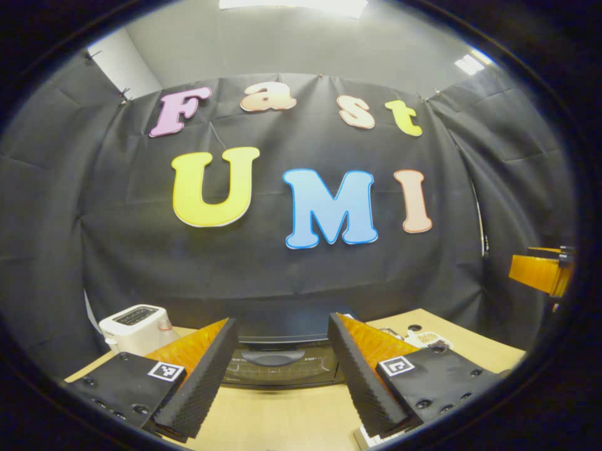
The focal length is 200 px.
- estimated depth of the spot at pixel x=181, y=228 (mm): 624
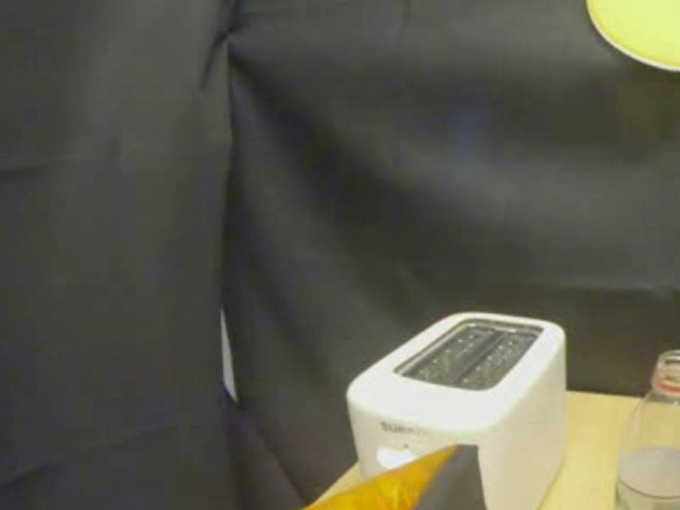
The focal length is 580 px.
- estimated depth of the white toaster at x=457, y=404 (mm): 382
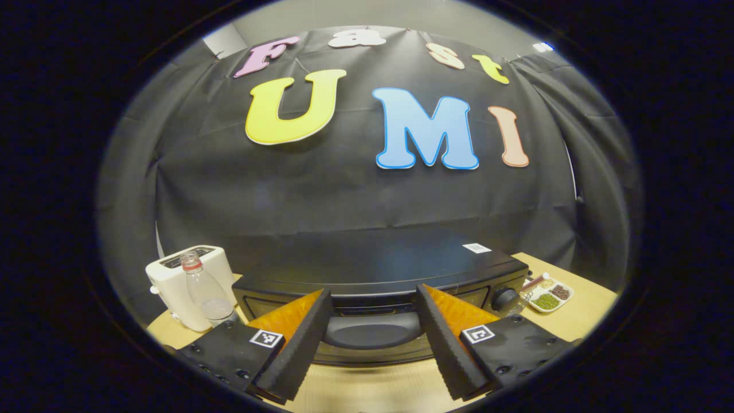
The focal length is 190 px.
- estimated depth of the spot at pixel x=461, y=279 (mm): 154
